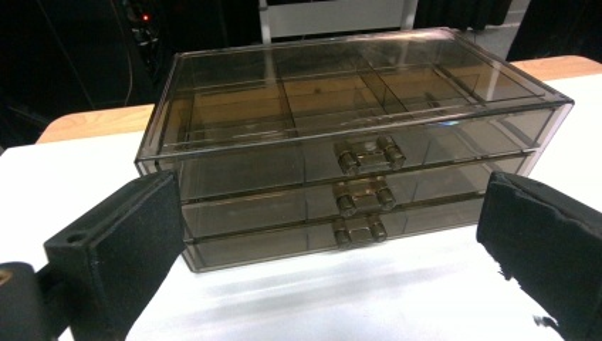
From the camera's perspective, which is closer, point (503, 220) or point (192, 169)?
point (503, 220)

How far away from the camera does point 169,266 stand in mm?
82

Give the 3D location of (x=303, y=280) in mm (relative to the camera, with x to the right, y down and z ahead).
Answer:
(1, 74, 208)

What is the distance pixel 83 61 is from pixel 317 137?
1.272 m

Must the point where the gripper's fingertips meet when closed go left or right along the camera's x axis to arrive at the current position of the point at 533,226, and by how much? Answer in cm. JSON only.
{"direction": "right", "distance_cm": 4.1}

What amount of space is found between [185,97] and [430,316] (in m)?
0.210

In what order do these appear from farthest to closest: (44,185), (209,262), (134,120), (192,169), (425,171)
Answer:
(134,120), (44,185), (209,262), (425,171), (192,169)

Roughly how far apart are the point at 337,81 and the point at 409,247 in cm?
13.3

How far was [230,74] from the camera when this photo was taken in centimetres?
22.8

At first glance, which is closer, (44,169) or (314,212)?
(314,212)

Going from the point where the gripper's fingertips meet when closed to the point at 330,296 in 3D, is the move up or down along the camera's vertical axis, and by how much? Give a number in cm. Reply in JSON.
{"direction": "down", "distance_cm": 7.4}

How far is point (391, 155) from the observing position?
16.5cm

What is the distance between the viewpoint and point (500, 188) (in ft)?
0.244

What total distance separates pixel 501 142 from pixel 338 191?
0.338ft

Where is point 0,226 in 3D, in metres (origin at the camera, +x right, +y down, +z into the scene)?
(-0.246, 0.046, 0.251)

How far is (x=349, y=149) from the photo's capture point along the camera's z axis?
0.545 ft

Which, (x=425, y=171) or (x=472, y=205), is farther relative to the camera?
(x=472, y=205)

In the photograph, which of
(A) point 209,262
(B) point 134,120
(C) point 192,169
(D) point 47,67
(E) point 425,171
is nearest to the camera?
(C) point 192,169

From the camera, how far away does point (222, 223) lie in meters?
0.187

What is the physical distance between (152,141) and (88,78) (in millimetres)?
1244

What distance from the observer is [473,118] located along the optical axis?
6.59 inches

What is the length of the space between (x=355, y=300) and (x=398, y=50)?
0.191 m

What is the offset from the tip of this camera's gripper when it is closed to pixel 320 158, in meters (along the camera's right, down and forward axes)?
(0.001, -0.014, 0.053)

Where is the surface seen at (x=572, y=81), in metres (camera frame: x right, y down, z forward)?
(0.349, -0.114, 0.393)

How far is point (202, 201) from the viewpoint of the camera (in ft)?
0.563

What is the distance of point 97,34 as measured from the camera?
1056mm

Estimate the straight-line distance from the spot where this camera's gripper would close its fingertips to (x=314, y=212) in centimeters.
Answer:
8.4
